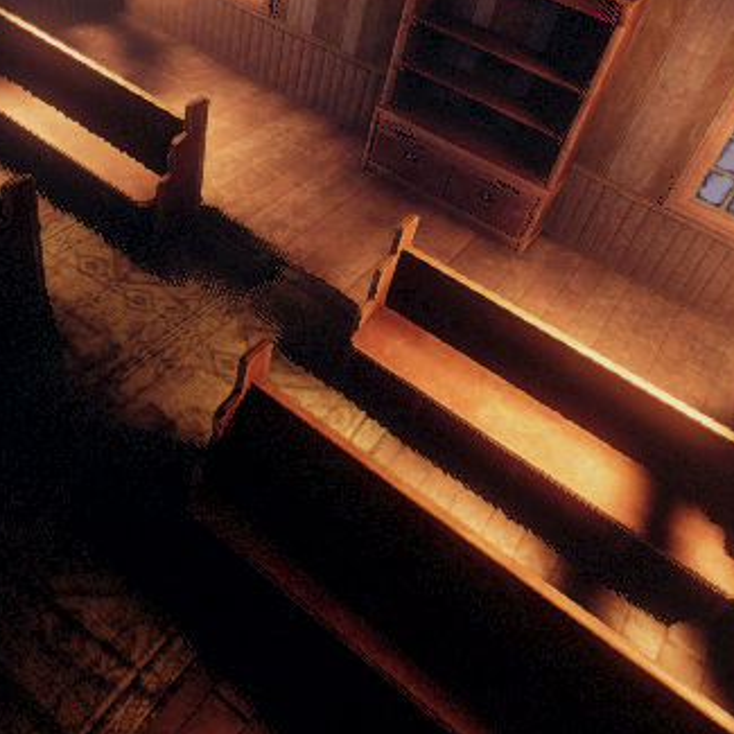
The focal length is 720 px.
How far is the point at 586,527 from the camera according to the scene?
5.44 m

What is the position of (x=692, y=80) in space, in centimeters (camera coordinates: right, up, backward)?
(280, 249, -603)

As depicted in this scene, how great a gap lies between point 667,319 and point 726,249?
2.75ft

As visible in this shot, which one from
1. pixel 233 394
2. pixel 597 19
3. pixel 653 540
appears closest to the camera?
pixel 233 394

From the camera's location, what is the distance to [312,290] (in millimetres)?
6314

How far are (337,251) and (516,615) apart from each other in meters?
3.75

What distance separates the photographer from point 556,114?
6.78m

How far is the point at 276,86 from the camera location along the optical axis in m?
8.43

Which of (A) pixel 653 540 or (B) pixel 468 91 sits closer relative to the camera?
(A) pixel 653 540

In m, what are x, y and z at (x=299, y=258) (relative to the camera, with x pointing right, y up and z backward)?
(-0.63, 1.04, -6.59)

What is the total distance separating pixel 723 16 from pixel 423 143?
2.84 m

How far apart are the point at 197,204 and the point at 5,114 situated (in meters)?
2.00

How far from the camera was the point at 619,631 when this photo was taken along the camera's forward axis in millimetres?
5007

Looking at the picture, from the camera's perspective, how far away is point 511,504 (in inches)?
213

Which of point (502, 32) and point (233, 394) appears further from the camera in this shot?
point (502, 32)

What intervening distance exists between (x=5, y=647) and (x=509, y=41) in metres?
6.14

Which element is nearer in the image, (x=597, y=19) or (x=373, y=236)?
(x=597, y=19)

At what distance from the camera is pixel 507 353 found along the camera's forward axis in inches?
208

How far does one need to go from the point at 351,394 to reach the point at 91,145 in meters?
3.27

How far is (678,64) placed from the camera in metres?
6.00

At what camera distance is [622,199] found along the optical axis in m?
6.98

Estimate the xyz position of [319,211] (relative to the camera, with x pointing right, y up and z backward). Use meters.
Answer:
(-0.48, 1.60, -7.10)

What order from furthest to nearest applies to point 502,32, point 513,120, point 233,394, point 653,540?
point 513,120 → point 502,32 → point 653,540 → point 233,394
